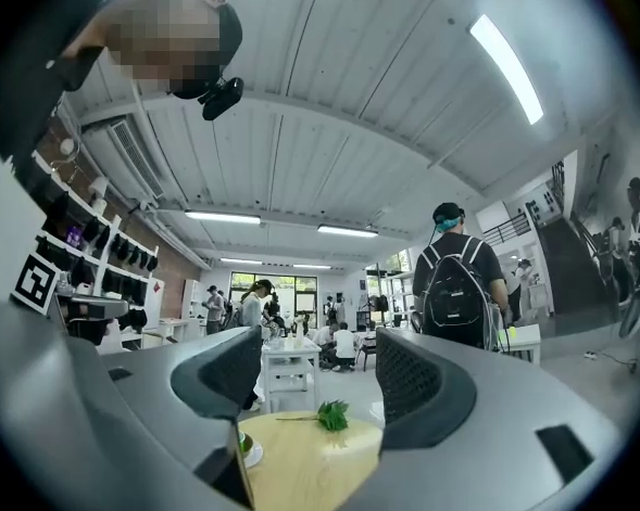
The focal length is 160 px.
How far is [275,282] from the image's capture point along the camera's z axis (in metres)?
4.624

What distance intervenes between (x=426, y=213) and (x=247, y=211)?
340.0 cm

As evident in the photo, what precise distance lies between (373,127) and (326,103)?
19.70 inches

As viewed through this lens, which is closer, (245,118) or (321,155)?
(245,118)

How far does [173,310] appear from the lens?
3234 millimetres

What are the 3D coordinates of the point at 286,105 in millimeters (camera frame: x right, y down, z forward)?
(-267, -1217, 1026)

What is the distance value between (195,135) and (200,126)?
0.149 m

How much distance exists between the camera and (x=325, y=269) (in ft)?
15.632

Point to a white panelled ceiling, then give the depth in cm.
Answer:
(348, 140), 155.8 cm

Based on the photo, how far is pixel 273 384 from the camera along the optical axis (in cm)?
203.1

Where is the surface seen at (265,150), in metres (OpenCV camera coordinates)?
(-0.624, -1.217, 1.635)

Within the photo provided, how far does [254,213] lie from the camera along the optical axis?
2.671 meters

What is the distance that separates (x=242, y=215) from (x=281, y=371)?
2.120 metres

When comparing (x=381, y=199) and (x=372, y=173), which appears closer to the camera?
(x=372, y=173)

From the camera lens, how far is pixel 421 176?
1990 mm

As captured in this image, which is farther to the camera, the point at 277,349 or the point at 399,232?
the point at 399,232

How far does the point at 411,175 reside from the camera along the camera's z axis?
1.994m

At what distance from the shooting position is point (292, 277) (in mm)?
4789
